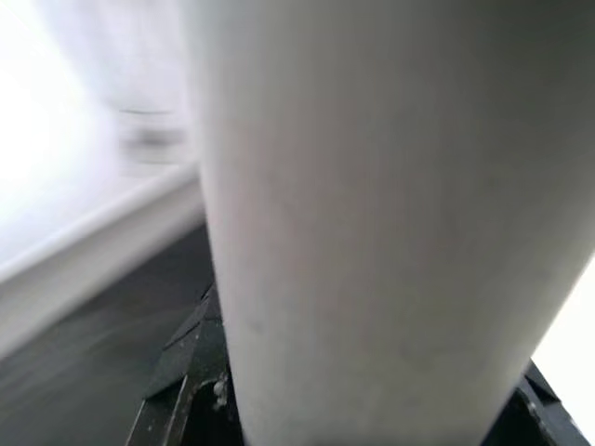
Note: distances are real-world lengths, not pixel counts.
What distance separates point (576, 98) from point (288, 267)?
37 mm

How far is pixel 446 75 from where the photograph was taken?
3.8 centimetres

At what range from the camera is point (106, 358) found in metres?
0.182

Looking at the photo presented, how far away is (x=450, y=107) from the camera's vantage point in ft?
0.127

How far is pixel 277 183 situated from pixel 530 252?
0.032m

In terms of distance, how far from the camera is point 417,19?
0.119 ft

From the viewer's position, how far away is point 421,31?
0.037 m

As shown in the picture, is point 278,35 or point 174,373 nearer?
point 278,35

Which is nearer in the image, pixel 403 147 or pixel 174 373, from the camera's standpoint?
pixel 403 147

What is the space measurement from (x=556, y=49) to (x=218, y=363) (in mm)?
61

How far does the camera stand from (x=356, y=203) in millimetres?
43

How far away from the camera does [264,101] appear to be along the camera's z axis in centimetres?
4.2

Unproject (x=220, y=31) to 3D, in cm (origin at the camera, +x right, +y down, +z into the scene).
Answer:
(-0.9, -2.1, 4.1)

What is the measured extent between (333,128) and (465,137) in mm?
14

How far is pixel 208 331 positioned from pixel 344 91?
0.047 m

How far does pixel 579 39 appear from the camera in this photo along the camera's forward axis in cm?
3.6

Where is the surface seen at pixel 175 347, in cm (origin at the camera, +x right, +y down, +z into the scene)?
(-2.3, 2.4, 7.0)

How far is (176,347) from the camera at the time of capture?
0.228ft

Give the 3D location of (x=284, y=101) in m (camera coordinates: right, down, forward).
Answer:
(-0.001, -0.013, 0.042)

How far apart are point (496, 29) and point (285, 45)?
0.021 m

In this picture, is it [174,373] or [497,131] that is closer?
[497,131]
